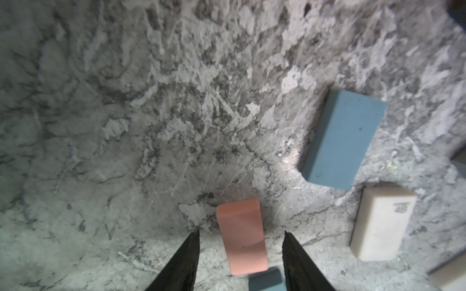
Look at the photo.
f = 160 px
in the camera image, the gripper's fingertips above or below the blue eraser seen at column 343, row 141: below
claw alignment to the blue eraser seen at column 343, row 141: 5.0 cm to the right, then 5.6 cm up
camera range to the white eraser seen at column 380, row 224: 9.4 cm
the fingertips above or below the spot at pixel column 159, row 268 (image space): above
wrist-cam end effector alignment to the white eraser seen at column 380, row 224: 8.2 cm to the right, then 0.9 cm up
